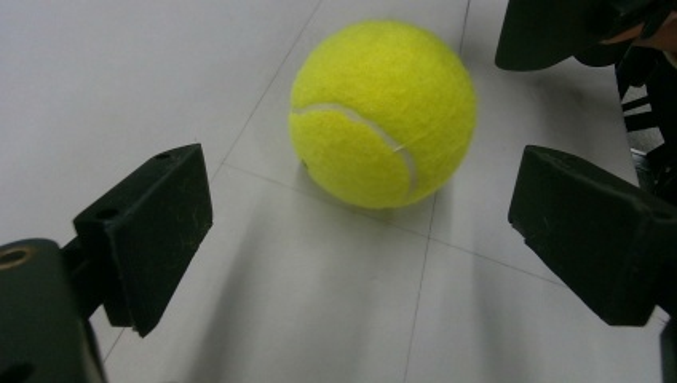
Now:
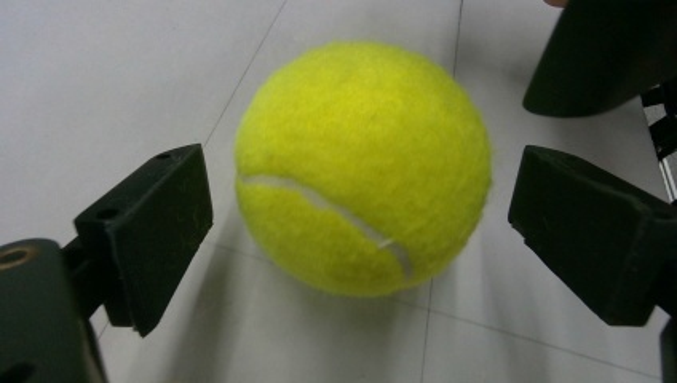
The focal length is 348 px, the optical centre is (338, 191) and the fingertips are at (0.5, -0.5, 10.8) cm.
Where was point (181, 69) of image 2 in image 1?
[236, 50]
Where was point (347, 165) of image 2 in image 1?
[375, 92]
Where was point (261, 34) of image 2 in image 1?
[299, 27]
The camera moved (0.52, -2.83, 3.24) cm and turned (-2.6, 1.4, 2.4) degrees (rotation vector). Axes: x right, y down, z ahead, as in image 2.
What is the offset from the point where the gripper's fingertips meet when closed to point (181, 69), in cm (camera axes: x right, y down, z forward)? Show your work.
In image 1: (236, 50)
Lens distortion: small
Without the rotation = (236, 50) rotated by (2.6, -1.4, -2.4) degrees = (218, 35)
Parallax in x = 218 - 181 = 37 px
Pixels from centre = 218 - 338 = -120 px
Depth = (focal length * move right - pixels from centre * move ahead) / parallax = (348 * 0.52 - (-120) * 3.24) / 37 = (180.96 - (-388.8)) / 37 = 569.76 / 37 = 15.4 cm
Right of the camera = (x - centre x) * depth / focal length = (181 - 338) * 15.4 / 348 = -6.9 cm
Down from the camera = (y - centre y) * depth / focal length = (69 - 191) * 15.4 / 348 = -5.4 cm
Offset = (right, down, depth) - fingertips = (-6.9, -5.4, 15.4) - (0.5, -0.5, 10.8) = (-7.4, -4.9, 4.6) cm
Between the fingers? no
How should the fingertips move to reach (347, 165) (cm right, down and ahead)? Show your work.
In image 1: (375, 92)
Lens distortion: small
Without the rotation = (375, 92) rotated by (2.6, -1.4, -2.4) degrees = (362, 74)
Parallax in y = 74 - 165 = -91 px
Pixels from centre = 74 - 191 = -117 px
Depth = (focal length * move down - pixels from centre * move ahead) / parallax = (348 * (-2.83) - (-117) * 3.24) / (-91) = (-984.84 - (-379.08)) / (-91) = -605.76 / (-91) = 6.7 cm
Right of the camera = (x - centre x) * depth / focal length = (347 - 338) * 6.7 / 348 = 0.2 cm
Down from the camera = (y - centre y) * depth / focal length = (165 - 191) * 6.7 / 348 = -0.5 cm
Offset = (right, down, depth) - fingertips = (0.2, -0.5, 6.7) - (0.5, -0.5, 10.8) = (-0.3, 0.0, -4.1) cm
Between the fingers? maybe
